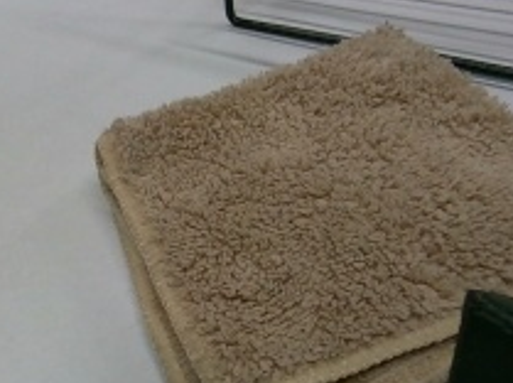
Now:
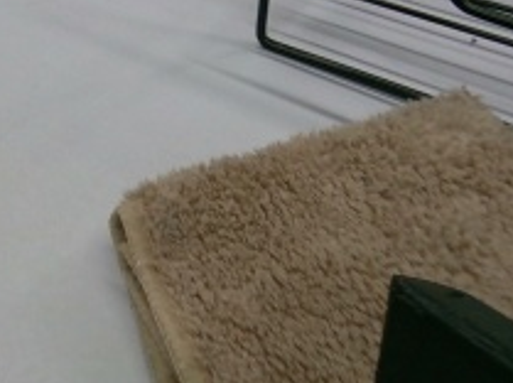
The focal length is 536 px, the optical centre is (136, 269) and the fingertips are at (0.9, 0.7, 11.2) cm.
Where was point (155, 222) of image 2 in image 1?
[124, 146]
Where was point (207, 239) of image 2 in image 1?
[168, 157]
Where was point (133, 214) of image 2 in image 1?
[107, 141]
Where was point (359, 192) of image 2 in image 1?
[297, 113]
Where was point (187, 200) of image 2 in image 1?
[150, 128]
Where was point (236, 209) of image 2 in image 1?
[192, 134]
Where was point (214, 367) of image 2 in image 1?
[166, 239]
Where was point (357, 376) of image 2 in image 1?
[284, 239]
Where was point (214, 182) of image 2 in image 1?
[173, 115]
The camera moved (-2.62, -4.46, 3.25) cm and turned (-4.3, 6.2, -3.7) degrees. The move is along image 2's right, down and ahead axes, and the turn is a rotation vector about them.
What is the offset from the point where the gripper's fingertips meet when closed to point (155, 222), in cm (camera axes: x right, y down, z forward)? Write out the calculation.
Match in image 1: (124, 146)
Lens distortion: small
With the camera's turn undone = (124, 146) rotated by (4.3, -6.2, 3.7) degrees = (74, 99)
Shift in y = 99 - 222 = -123 px
Pixels from centre = 99 - 269 = -170 px
Depth = (focal length * move down - pixels from centre * move ahead) / shift = (536 * (-4.46) - (-170) * 3.25) / (-123) = (-2390.56 - (-552.5)) / (-123) = -1838.06 / (-123) = 14.9 cm
Right of the camera = (x - centre x) * depth / focal length = (155 - 136) * 14.9 / 536 = 0.5 cm
Down from the camera = (y - centre y) * depth / focal length = (222 - 269) * 14.9 / 536 = -1.3 cm
From the fingertips = (right, down, depth) - fingertips = (0.5, -1.3, 14.9) - (0.9, 0.7, 11.2) = (-0.4, -2.0, 3.7) cm
Between the fingers? no
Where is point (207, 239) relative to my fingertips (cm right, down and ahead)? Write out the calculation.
Match in image 1: (168, 157)
Lens distortion: small
With the camera's turn undone = (168, 157) rotated by (4.3, -6.2, 3.7) degrees = (119, 115)
Shift in y = 115 - 239 = -124 px
Pixels from centre = 115 - 269 = -154 px
Depth = (focal length * move down - pixels from centre * move ahead) / shift = (536 * (-4.46) - (-154) * 3.25) / (-124) = (-2390.56 - (-500.5)) / (-124) = -1890.06 / (-124) = 15.2 cm
Right of the camera = (x - centre x) * depth / focal length = (207 - 136) * 15.2 / 536 = 2.0 cm
Down from the camera = (y - centre y) * depth / focal length = (239 - 269) * 15.2 / 536 = -0.9 cm
From the fingertips = (right, down, depth) - fingertips = (2.0, -0.9, 15.2) - (0.9, 0.7, 11.2) = (1.1, -1.6, 4.0) cm
Between the fingers? no
